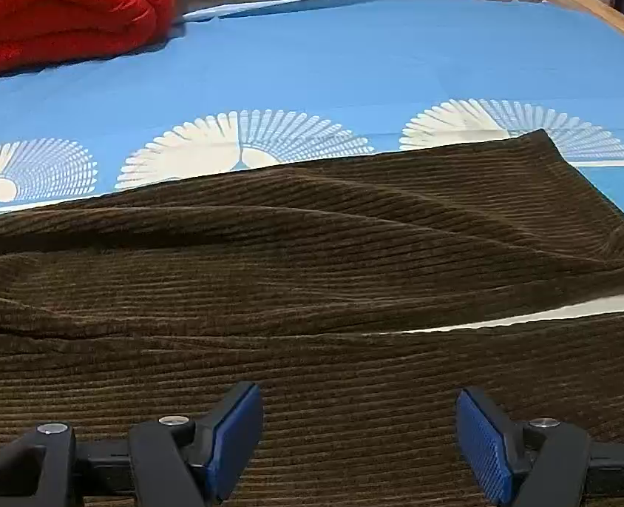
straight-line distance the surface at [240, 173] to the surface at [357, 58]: 42 cm
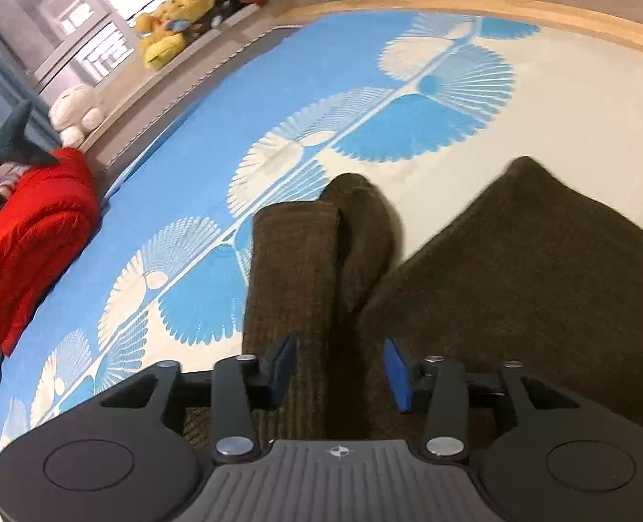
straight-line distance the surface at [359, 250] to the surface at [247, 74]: 82 cm
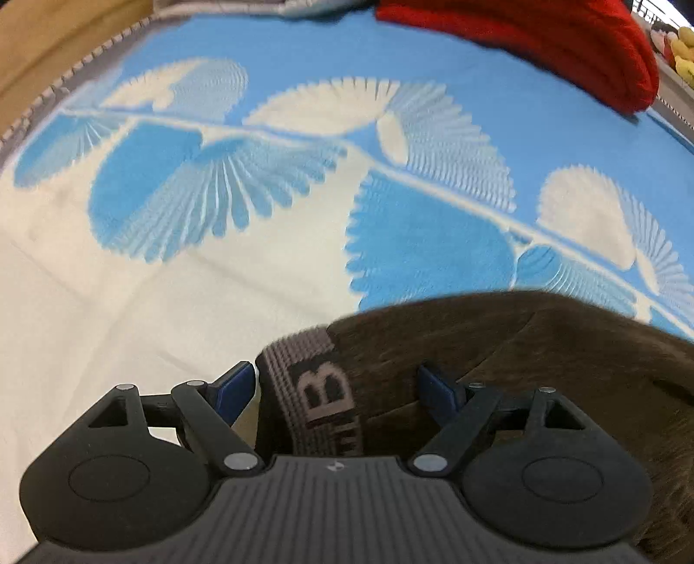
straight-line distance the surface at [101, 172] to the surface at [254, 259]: 24 cm
